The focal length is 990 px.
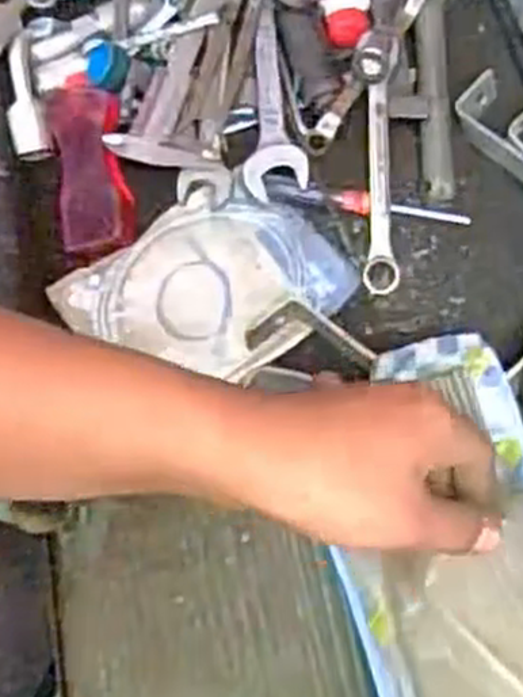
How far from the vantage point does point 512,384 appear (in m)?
0.56

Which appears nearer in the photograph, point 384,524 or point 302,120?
point 384,524

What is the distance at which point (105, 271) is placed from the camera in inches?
25.57

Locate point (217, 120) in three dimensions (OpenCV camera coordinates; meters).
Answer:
(-0.031, -0.156, 0.672)

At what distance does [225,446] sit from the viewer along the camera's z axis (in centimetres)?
39.3

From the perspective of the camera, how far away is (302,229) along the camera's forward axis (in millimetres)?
660

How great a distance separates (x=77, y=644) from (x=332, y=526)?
247mm

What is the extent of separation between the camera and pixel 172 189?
0.66 meters

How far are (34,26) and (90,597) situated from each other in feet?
1.25

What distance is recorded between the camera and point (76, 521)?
0.61 meters

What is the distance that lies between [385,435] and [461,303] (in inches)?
9.67

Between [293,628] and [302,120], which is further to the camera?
[302,120]

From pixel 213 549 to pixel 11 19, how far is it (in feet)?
1.26

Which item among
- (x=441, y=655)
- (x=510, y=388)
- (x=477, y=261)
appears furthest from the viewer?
(x=477, y=261)

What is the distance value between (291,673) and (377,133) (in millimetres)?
328

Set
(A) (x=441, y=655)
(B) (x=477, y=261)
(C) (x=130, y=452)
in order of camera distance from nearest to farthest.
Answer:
(C) (x=130, y=452), (A) (x=441, y=655), (B) (x=477, y=261)

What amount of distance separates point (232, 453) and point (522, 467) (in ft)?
0.68

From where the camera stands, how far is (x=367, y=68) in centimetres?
64.7

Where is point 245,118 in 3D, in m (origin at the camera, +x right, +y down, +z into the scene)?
(-0.011, -0.158, 0.677)

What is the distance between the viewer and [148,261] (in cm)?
65.2

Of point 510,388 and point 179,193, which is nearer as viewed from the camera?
point 510,388

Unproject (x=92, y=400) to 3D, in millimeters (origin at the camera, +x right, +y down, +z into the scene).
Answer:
(-61, 17, 382)

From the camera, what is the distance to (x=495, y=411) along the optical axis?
542 millimetres
